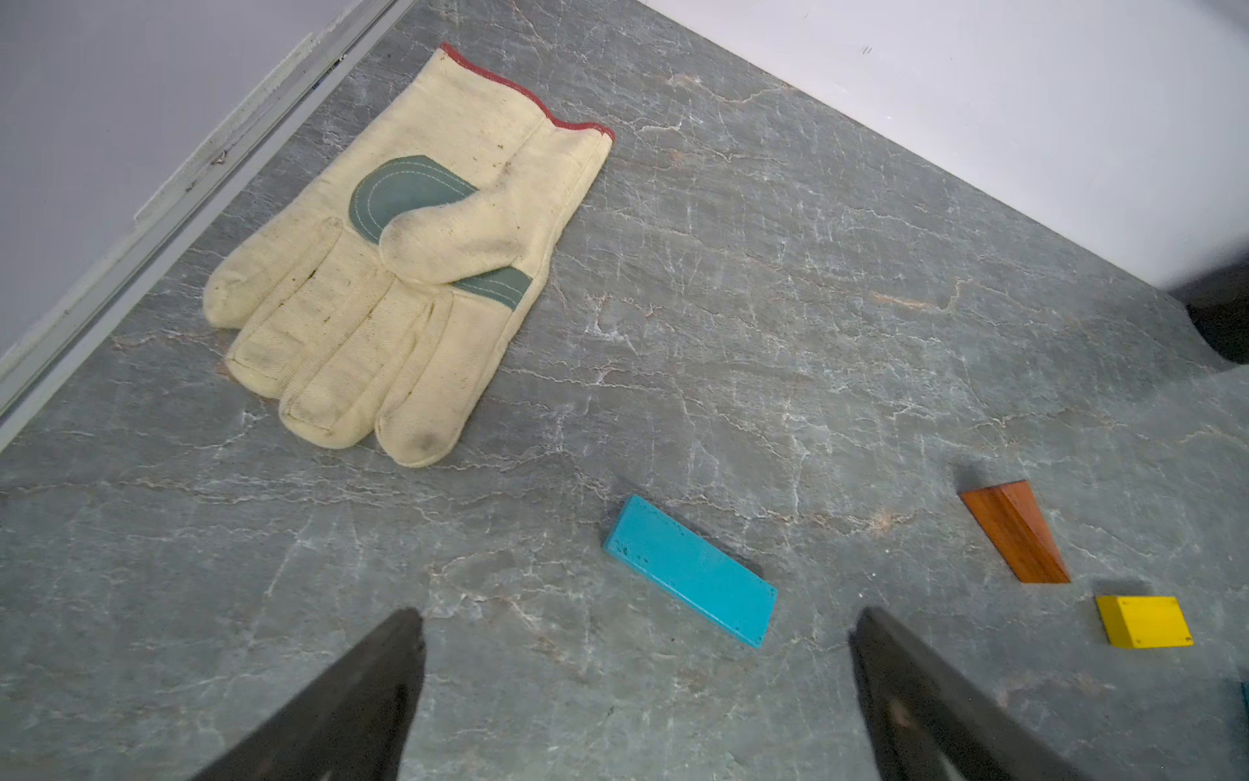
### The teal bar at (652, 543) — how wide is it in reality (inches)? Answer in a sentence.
The width of the teal bar at (652, 543) is 1.2in.

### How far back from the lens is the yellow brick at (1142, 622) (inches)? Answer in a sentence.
In camera coordinates, the yellow brick at (1142, 622) has a depth of 11.4in.

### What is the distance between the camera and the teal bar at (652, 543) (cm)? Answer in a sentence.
From the viewpoint of this photo, the teal bar at (652, 543) is 22.1cm away.

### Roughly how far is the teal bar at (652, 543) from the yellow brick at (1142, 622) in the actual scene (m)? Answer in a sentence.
The straight-line distance between the teal bar at (652, 543) and the yellow brick at (1142, 622) is 0.342m.

